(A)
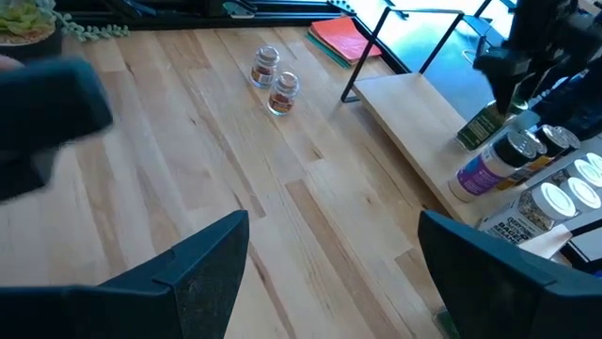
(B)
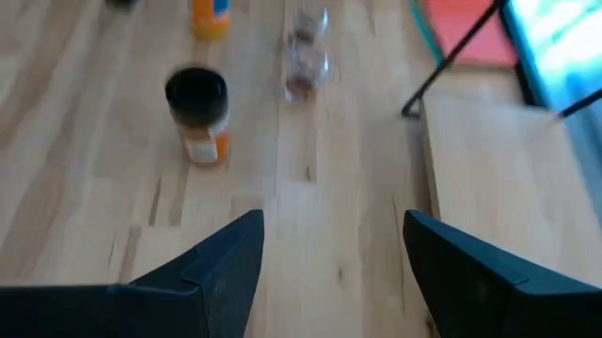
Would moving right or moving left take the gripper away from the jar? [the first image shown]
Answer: left
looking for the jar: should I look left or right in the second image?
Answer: left
